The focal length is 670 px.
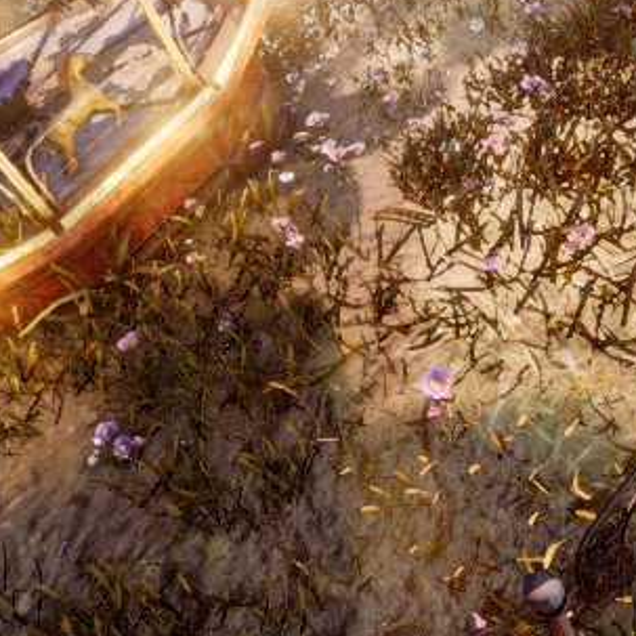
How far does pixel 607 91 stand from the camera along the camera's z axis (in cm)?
620

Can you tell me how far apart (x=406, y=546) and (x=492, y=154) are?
11.6ft

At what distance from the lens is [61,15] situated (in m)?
10.8

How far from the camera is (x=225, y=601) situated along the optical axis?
12.5 ft

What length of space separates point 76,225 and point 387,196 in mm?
2835

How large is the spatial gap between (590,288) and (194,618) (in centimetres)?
308

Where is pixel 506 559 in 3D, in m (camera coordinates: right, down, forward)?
(1.03, 1.29, 3.91)

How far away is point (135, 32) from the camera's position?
881 cm

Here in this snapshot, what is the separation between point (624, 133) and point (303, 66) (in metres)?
5.57

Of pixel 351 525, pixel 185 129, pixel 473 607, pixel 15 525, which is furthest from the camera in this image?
pixel 185 129

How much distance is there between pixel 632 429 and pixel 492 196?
1963mm

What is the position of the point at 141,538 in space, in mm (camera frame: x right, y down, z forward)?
(-1172, 1421, 4599)

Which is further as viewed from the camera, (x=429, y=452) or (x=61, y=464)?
(x=61, y=464)

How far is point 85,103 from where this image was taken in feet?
20.2

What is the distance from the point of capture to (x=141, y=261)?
6.78 metres

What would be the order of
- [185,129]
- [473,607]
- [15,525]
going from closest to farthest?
1. [473,607]
2. [15,525]
3. [185,129]

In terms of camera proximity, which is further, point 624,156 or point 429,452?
point 624,156

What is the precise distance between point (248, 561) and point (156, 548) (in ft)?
2.30

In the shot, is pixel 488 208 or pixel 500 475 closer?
pixel 500 475

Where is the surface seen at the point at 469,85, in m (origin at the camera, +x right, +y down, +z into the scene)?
(1.62, -2.53, 7.03)

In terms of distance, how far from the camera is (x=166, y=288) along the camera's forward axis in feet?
20.4

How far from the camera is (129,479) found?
465 cm

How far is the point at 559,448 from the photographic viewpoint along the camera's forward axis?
4.00 m
